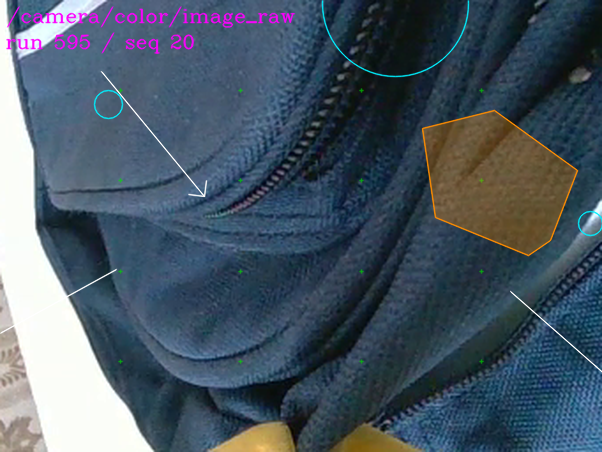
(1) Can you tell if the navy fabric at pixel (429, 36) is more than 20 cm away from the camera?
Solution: no
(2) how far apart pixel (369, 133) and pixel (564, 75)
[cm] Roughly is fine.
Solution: roughly 3 cm
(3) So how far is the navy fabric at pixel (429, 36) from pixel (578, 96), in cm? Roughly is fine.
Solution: roughly 2 cm
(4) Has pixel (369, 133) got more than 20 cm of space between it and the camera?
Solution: no
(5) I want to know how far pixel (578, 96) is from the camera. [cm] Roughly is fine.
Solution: roughly 7 cm
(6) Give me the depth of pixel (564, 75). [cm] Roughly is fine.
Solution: roughly 7 cm
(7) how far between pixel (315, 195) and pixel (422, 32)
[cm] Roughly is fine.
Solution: roughly 3 cm
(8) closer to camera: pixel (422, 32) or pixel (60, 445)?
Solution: pixel (422, 32)
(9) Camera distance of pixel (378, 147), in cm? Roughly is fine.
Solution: roughly 9 cm
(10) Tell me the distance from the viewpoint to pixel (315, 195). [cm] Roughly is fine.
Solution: roughly 10 cm
